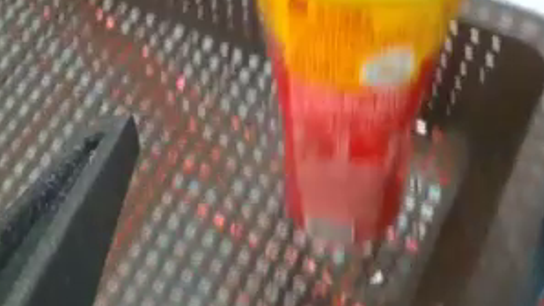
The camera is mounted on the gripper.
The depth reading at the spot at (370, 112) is 17.3 centimeters.
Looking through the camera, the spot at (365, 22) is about 13.7 centimeters away.
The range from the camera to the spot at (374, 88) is 16.2 centimeters.
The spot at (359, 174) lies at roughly 21.2 centimeters from the camera.
